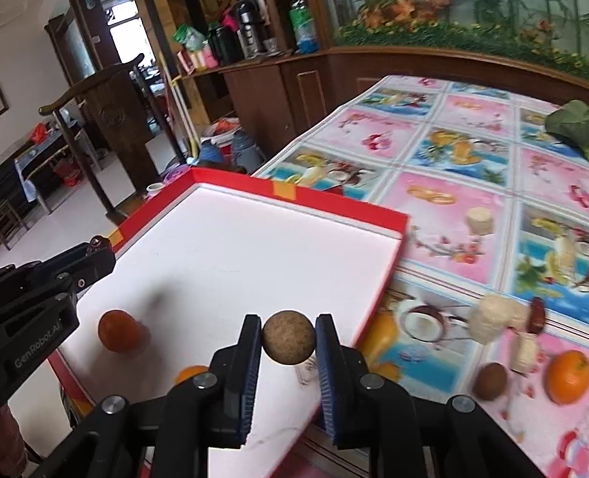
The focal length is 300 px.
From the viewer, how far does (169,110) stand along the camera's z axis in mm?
2043

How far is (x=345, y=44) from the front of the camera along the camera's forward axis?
48.76 inches

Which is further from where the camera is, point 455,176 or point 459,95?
point 459,95

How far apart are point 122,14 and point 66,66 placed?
1.350 metres

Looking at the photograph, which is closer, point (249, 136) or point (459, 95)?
point (459, 95)

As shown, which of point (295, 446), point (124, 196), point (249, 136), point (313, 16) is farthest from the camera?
point (124, 196)

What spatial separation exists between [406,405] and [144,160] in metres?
1.187

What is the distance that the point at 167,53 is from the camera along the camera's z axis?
1.675 m

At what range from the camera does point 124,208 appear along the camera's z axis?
99.5 centimetres

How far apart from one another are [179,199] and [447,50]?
123.7 cm

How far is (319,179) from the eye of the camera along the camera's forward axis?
1.127 ft

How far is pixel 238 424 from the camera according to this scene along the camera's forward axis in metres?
0.065

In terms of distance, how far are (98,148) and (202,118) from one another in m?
2.288

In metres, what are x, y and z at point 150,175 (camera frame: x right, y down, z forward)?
(-0.559, -0.253, 1.068)

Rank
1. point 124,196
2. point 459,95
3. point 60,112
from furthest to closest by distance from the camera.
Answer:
point 124,196 > point 60,112 > point 459,95

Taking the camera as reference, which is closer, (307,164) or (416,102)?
(307,164)

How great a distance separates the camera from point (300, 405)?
0.164m

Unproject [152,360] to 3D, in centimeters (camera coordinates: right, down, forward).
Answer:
(-10.8, 9.2, 19.8)

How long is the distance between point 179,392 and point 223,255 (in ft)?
0.668

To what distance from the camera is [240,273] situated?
249 mm

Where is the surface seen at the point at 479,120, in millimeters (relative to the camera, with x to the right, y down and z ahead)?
(306, -198, 404)

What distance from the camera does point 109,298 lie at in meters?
0.250

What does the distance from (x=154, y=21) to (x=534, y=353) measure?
2412 mm
